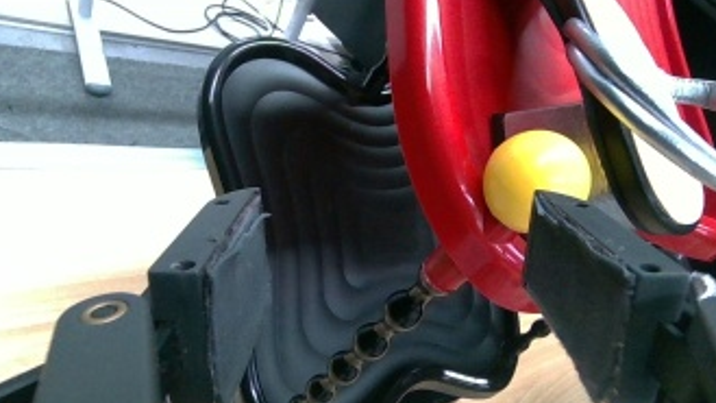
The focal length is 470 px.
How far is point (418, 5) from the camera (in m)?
0.16
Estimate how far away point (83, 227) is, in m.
0.43
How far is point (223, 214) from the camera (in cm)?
9.1
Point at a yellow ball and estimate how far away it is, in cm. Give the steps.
Location: (538, 160)
Opposite edges: (487, 201), (580, 150)
Apparent size = sqrt((580 - 487)^2 + (201 - 150)^2) = 106 px
Real size ≈ 3.1 cm
Depth = focal length * real size / apparent size = 470 * 3.1 / 106 = 13.7 cm
